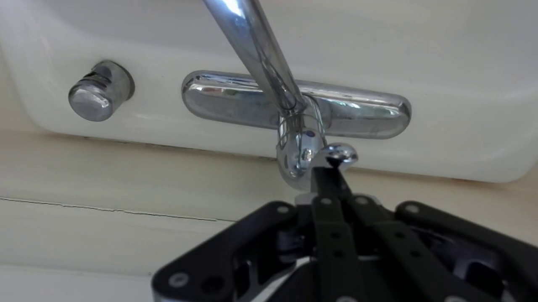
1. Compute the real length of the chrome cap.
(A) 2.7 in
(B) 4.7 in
(A) 2.7 in
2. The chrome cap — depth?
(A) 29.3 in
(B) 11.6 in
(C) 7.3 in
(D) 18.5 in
(B) 11.6 in
